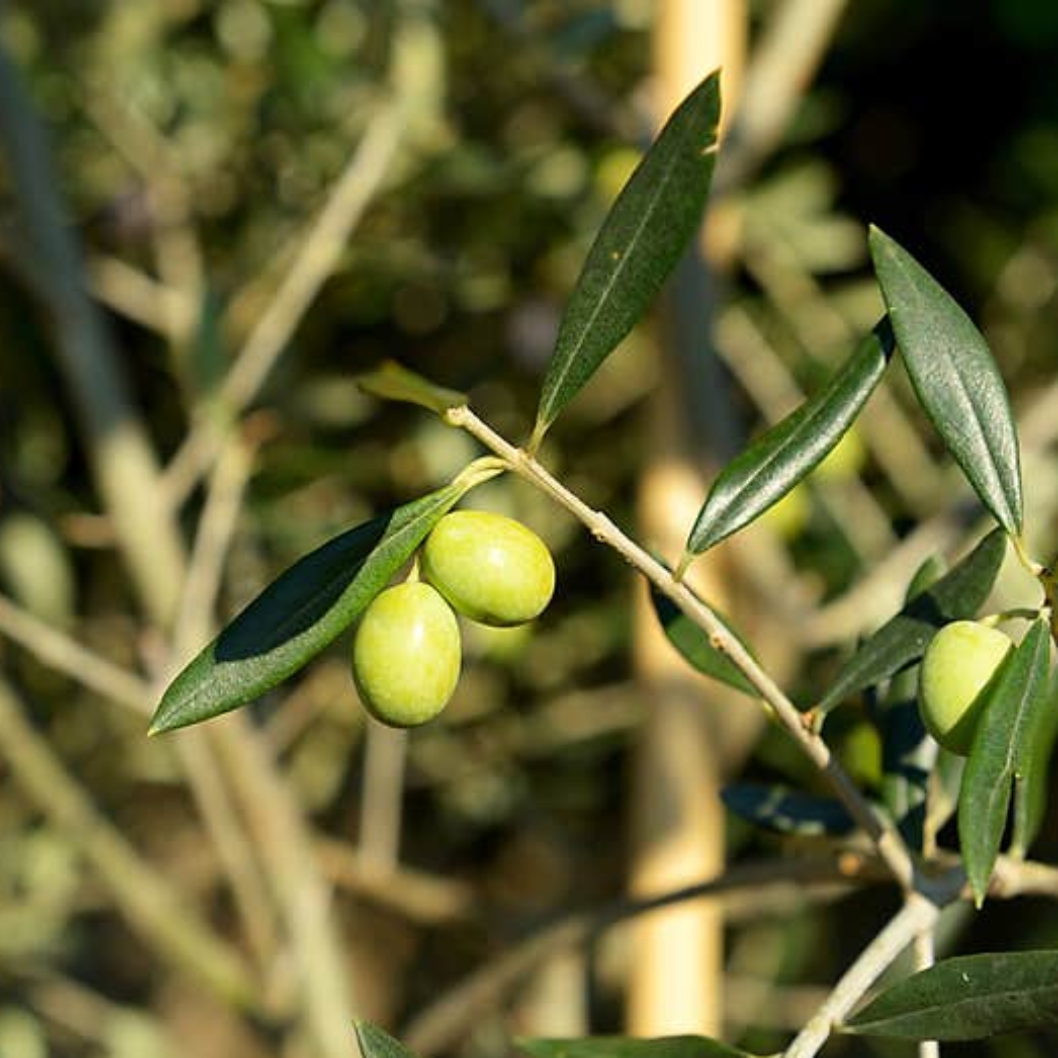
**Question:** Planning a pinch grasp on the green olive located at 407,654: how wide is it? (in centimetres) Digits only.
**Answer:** 1.5

